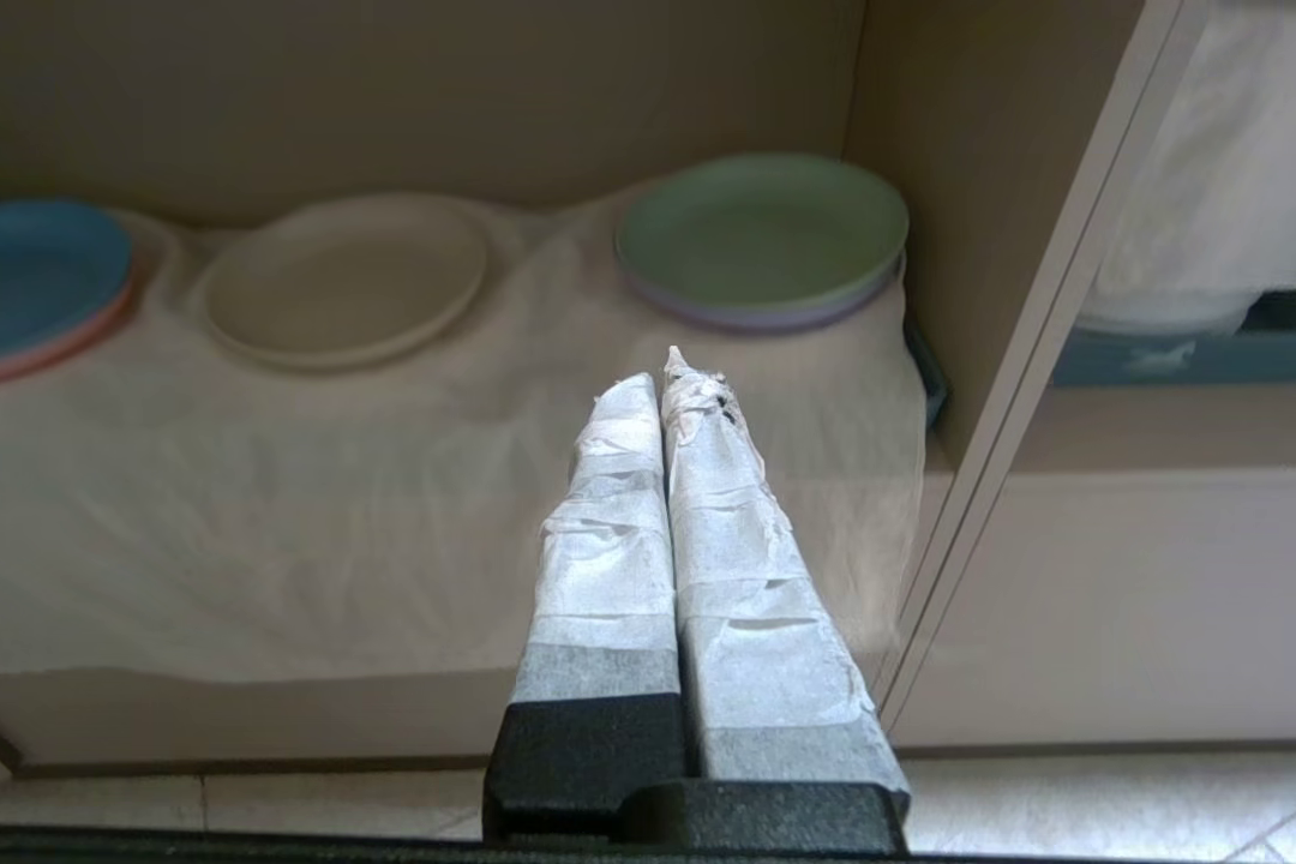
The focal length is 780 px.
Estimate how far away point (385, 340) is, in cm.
49.9
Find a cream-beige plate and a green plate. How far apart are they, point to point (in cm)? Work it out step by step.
Cream-beige plate: at (339, 286), depth ≈ 55.8 cm
Green plate: at (761, 241), depth ≈ 55.3 cm
Gap in the image plane ≈ 30.6 cm
Depth gap = 55.8 - 55.3 = 0.5 cm
Total distance = √(gap in the image plane² + depth gap²) = √(30.6² + 0.5²) = 30.6 cm
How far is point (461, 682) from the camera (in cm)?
64.4
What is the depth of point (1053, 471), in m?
0.494
